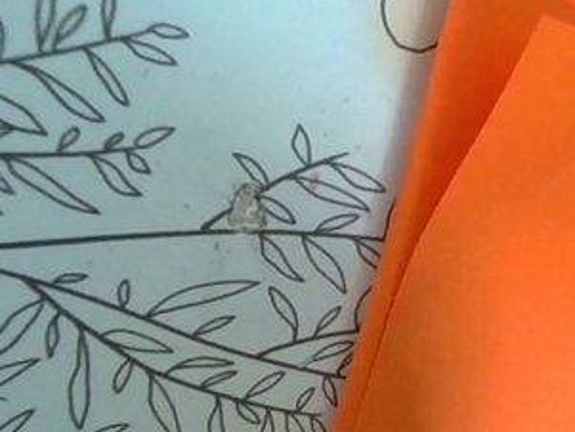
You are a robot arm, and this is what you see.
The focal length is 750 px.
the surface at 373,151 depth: 7 cm.
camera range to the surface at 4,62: 6 cm.
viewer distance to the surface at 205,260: 7 cm.
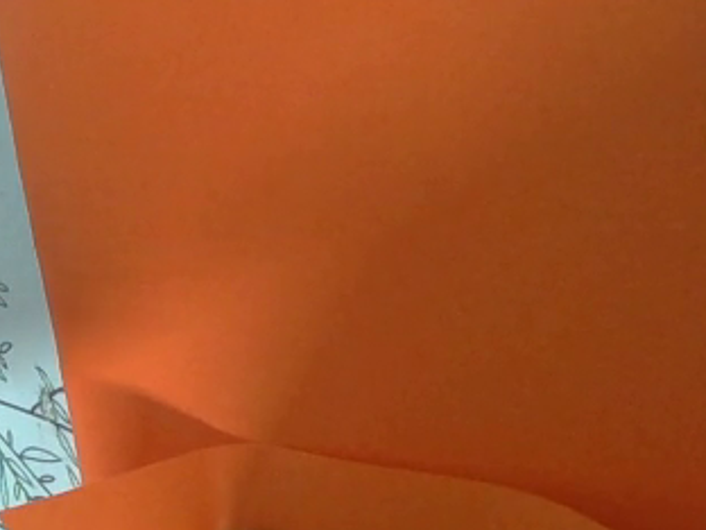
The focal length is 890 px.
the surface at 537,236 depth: 7 cm.
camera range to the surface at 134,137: 9 cm.
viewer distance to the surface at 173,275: 9 cm.
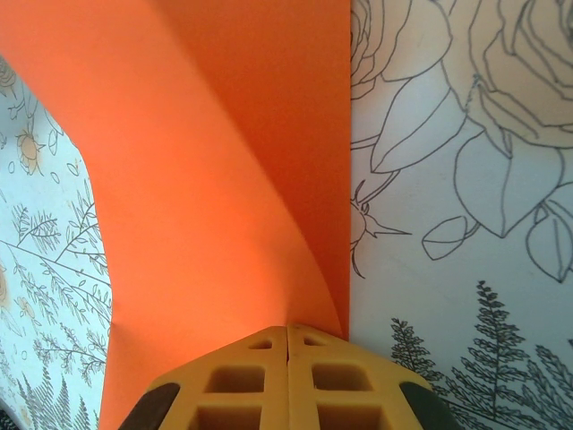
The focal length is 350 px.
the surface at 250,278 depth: 9 cm.
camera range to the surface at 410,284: 7 cm.
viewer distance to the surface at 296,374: 7 cm.
